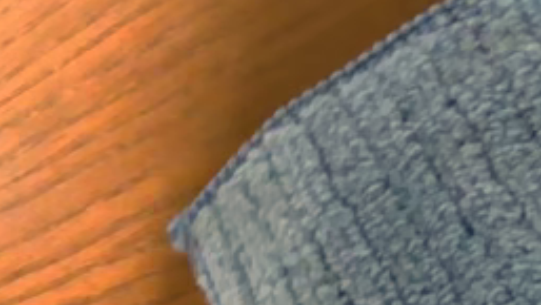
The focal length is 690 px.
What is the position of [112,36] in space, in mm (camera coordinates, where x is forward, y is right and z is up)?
(146, -32, 24)

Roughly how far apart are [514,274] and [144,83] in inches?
3.19

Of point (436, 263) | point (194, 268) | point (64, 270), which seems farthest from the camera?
point (64, 270)

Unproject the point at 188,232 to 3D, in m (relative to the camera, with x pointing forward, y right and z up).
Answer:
(0.125, -0.015, -0.015)

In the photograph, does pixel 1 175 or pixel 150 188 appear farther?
pixel 1 175

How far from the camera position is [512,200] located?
99mm

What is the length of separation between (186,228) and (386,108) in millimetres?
43

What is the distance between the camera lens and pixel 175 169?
0.441ft

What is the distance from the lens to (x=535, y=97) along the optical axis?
0.100 metres

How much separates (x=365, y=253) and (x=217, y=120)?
4.1cm

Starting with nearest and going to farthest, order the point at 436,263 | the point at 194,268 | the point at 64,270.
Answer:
the point at 436,263, the point at 194,268, the point at 64,270

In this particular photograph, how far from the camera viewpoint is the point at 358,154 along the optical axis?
4.34 inches

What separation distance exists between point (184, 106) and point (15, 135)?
0.046 m

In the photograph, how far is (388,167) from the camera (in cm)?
10.8

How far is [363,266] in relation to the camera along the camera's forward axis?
0.106 meters

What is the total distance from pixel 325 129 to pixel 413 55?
0.018 m

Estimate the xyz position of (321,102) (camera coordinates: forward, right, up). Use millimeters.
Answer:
(115, 8, 8)

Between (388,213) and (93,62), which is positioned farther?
(93,62)

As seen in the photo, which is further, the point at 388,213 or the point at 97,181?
the point at 97,181

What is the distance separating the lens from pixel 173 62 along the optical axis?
0.138 m

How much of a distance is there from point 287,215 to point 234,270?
14mm

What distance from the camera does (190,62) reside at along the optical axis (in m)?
0.136

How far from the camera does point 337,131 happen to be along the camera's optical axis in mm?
113
